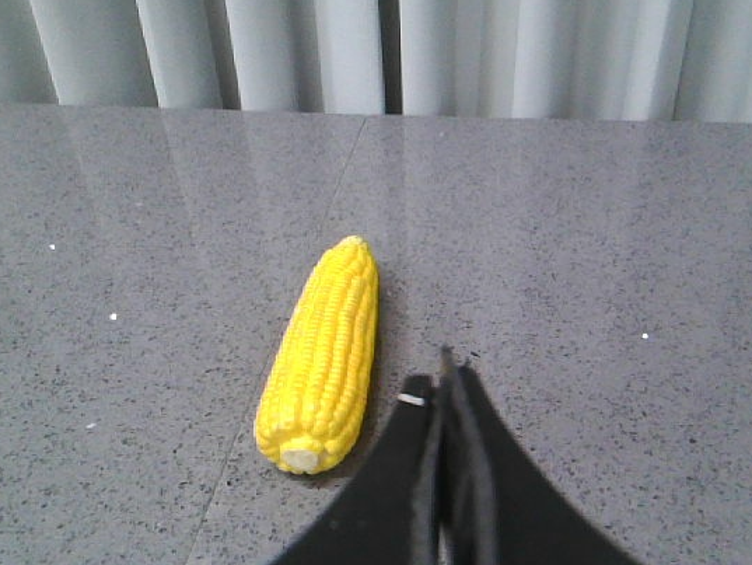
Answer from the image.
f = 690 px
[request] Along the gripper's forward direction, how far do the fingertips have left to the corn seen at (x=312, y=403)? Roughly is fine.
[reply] About 7 inches along the axis.
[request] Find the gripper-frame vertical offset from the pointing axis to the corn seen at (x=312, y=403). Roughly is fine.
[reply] The gripper should go 5 inches down.
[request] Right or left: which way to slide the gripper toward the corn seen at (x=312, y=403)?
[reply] Left!
